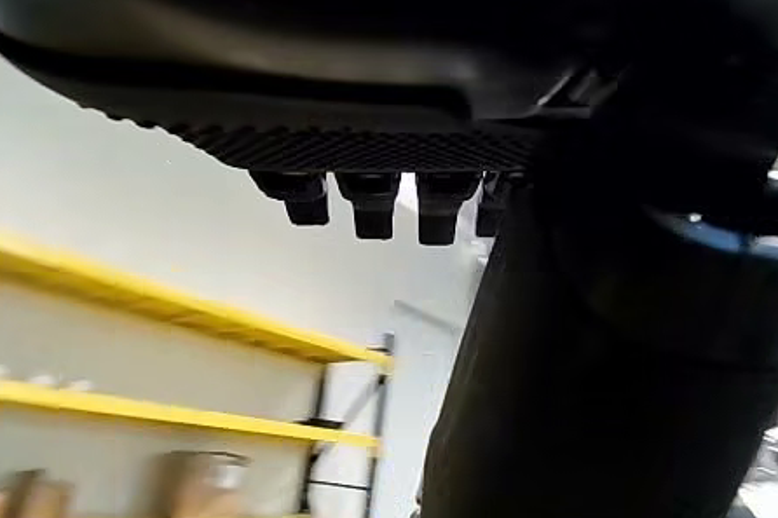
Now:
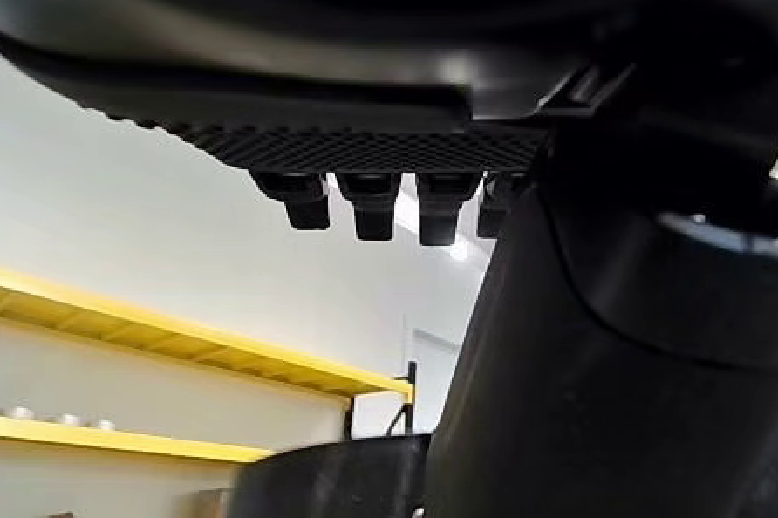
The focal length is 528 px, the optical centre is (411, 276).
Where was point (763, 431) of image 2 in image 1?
on the gripper
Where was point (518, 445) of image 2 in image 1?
on the gripper
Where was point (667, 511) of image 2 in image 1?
on the gripper
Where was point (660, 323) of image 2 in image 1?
on the gripper
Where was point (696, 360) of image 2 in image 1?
on the gripper
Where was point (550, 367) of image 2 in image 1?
on the gripper
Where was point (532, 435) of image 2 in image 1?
on the gripper
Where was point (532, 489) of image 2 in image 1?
on the gripper
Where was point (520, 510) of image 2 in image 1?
on the gripper
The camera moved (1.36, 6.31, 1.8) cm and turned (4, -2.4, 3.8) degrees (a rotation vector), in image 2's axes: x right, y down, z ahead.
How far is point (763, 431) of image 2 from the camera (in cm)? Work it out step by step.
Same point in image 1: it moves with the camera, so can't triangulate
Estimated depth: about 7.3 cm
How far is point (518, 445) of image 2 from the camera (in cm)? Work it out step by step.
Same point in image 1: it moves with the camera, so can't triangulate
Estimated depth: about 8.2 cm
